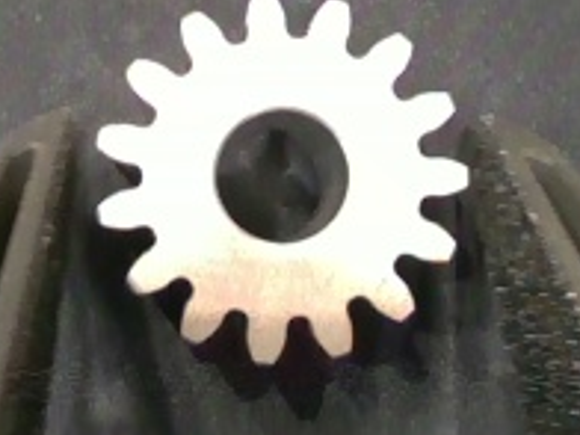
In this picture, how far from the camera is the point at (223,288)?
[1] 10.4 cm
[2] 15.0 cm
[1]
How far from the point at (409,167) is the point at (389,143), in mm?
3 mm.
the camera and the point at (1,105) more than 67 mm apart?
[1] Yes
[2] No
[1]
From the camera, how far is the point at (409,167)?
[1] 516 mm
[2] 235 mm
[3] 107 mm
[3]
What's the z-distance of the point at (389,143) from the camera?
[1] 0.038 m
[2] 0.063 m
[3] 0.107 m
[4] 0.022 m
[3]
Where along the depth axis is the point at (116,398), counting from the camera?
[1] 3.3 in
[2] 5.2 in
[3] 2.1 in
[2]
